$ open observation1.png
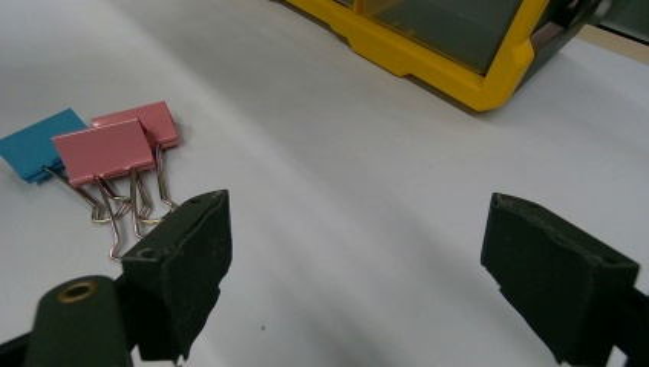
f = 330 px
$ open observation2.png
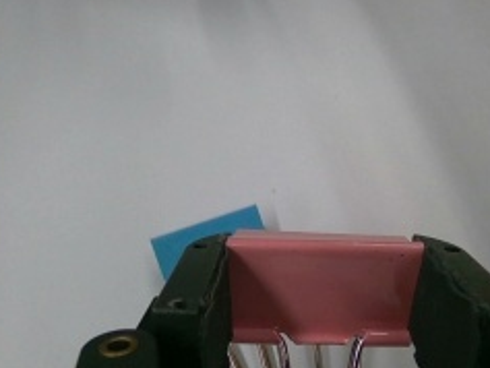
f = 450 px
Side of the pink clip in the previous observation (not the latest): left.
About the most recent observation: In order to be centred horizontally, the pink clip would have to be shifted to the left.
